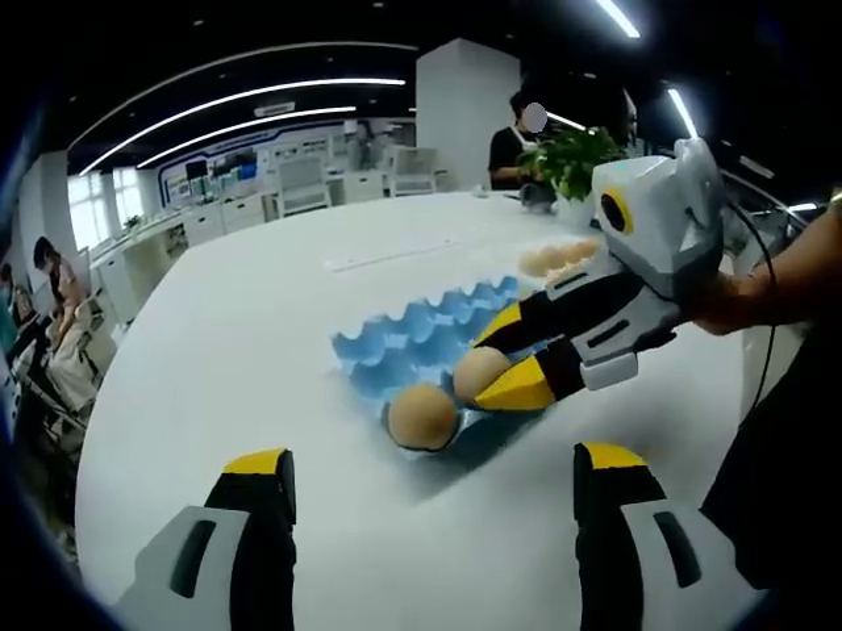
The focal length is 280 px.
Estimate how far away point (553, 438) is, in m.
0.188
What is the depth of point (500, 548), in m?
0.122
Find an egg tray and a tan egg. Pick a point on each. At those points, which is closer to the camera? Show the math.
Egg tray: pixel (413, 349), depth: about 23.4 cm
Tan egg: pixel (422, 413), depth: about 15.1 cm
Compare the depths: 15.1 < 23.4
Answer: tan egg
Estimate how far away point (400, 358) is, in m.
0.226
